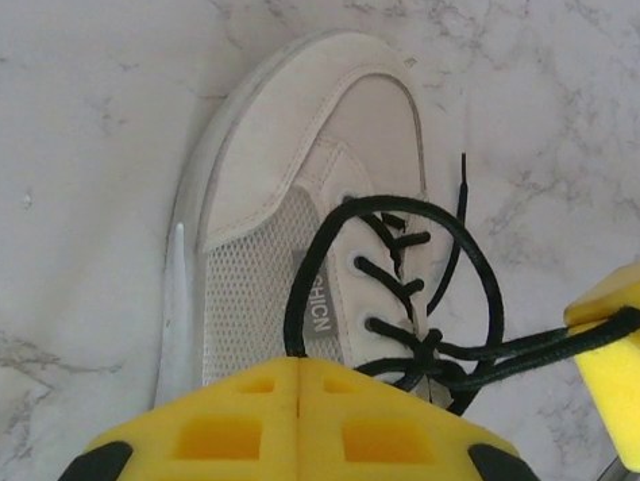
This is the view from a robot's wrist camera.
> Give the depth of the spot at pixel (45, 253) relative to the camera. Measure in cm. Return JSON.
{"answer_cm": 15.6}
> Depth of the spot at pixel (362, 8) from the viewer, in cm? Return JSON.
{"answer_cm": 25.6}
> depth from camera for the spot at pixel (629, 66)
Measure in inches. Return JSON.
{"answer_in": 19.9}
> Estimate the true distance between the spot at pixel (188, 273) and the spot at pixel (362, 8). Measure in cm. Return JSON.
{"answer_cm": 16.5}
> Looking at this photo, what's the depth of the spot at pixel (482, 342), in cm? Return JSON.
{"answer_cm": 31.4}
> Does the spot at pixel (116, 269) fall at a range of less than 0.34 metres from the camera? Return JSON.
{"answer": true}
